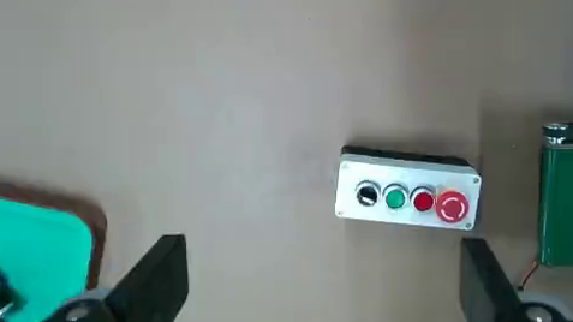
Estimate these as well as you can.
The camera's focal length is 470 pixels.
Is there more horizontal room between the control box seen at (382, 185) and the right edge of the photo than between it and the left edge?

no

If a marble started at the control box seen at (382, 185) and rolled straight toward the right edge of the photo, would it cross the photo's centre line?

no

